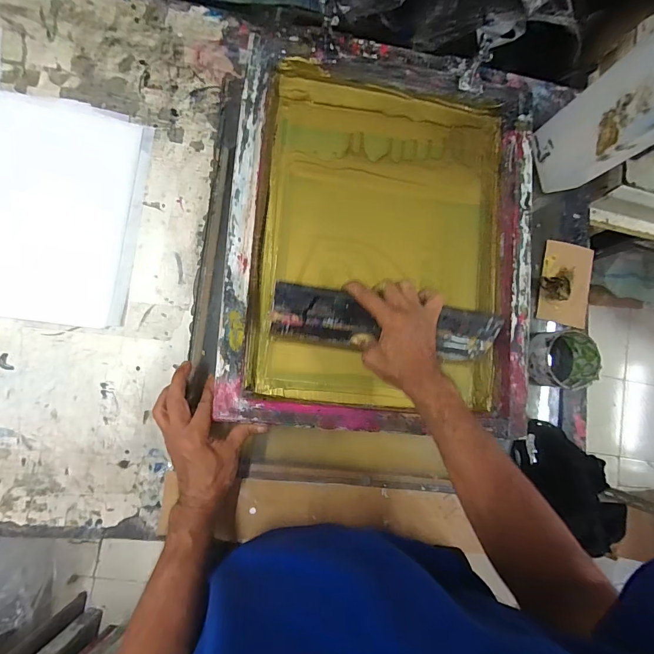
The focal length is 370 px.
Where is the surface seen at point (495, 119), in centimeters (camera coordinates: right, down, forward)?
(25.2, -30.9, 55.3)

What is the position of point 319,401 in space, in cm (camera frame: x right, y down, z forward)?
(-1.0, 9.9, 49.3)

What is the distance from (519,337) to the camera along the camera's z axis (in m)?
0.502

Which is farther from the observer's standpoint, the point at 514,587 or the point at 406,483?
the point at 406,483

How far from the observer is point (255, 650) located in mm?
228

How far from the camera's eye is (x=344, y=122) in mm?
530

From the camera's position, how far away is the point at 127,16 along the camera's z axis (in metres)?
0.498

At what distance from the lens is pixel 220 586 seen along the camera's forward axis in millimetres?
332

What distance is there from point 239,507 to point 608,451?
1.549 m

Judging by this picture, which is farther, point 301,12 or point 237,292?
point 301,12

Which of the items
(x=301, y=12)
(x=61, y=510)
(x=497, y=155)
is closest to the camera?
(x=61, y=510)

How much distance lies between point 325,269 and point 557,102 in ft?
1.486

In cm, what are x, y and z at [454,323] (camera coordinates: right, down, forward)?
(16.2, -0.5, 47.1)

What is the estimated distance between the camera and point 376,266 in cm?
52.1

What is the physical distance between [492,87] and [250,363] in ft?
1.671

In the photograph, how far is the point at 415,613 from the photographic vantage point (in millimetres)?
230

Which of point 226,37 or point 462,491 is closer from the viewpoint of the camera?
point 462,491

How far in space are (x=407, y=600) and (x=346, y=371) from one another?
0.290 m

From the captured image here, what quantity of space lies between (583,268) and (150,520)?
0.689m

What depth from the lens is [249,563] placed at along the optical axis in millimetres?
360

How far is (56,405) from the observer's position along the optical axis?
45.3cm

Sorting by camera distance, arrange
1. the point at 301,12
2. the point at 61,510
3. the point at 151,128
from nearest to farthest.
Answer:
the point at 61,510
the point at 151,128
the point at 301,12

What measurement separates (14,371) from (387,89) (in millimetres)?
611
